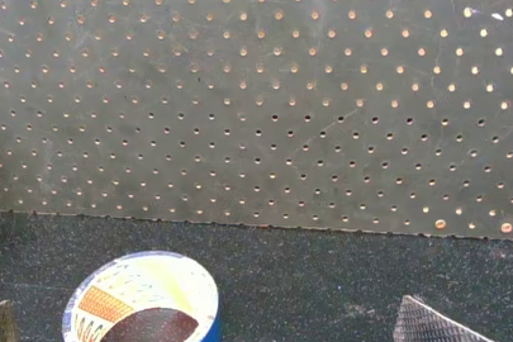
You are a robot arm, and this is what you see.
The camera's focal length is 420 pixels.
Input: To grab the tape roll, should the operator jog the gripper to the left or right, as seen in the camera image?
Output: left
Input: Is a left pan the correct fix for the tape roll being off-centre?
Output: yes
